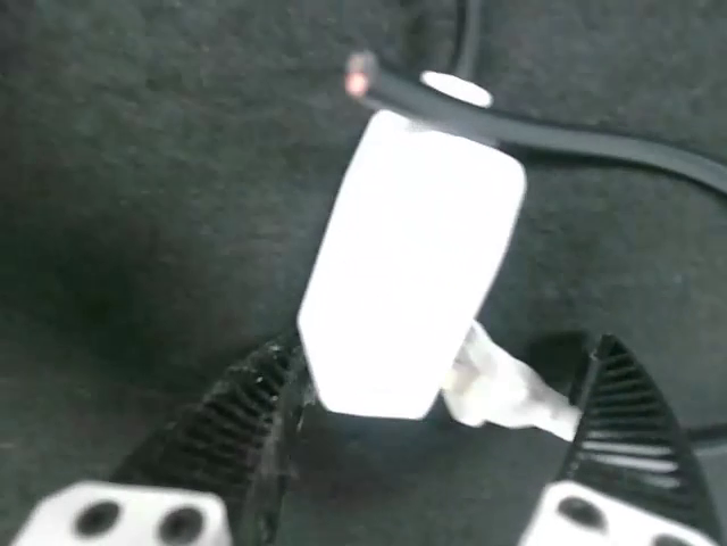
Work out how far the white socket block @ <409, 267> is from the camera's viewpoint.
98 mm
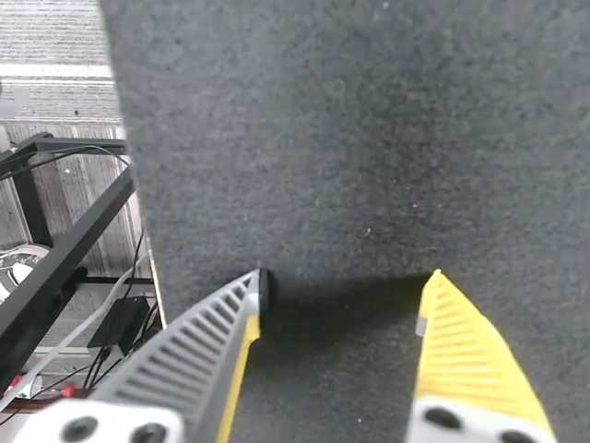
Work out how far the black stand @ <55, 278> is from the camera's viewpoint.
717 mm
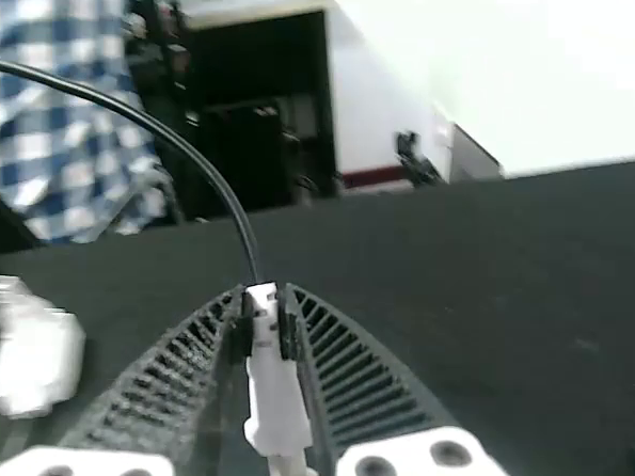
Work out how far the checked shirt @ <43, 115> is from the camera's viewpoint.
639 mm
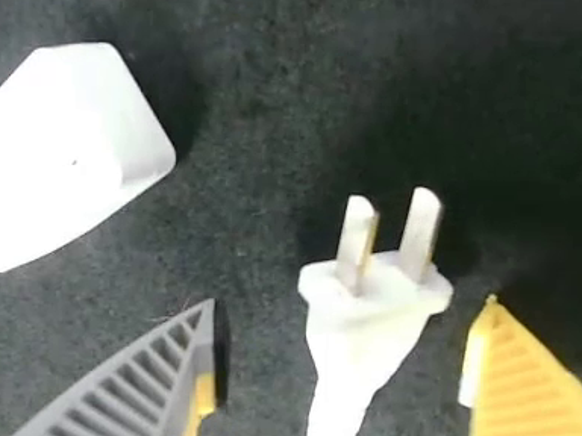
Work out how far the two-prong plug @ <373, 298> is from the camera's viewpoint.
123 mm
